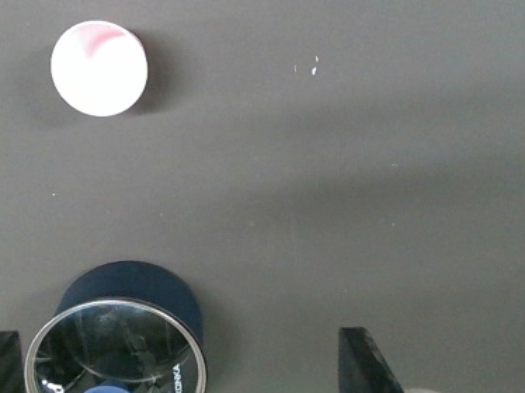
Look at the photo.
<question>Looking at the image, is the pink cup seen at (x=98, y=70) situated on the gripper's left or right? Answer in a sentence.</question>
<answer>The side of the gripper that the pink cup seen at (x=98, y=70) is on is the left.</answer>
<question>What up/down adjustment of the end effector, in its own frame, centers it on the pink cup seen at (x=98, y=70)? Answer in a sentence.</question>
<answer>Aligning the fingers with the pink cup seen at (x=98, y=70), as seen in the wrist camera, takes a vertical move of 4.3 inches up.</answer>
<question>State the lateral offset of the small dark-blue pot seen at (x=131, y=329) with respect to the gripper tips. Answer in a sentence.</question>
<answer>Taken left-right from the claw, the small dark-blue pot seen at (x=131, y=329) is located 2.9 inches to the left.</answer>
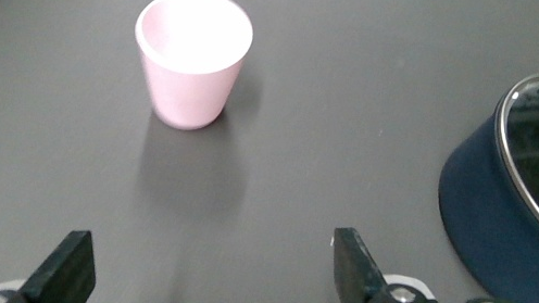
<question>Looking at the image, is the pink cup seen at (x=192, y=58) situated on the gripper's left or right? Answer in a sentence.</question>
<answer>The side of the gripper that the pink cup seen at (x=192, y=58) is on is the left.</answer>
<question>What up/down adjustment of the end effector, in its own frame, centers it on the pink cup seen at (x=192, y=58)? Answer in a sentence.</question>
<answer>Aligning the fingers with the pink cup seen at (x=192, y=58), as seen in the wrist camera, takes a vertical move of 3.1 inches up.</answer>
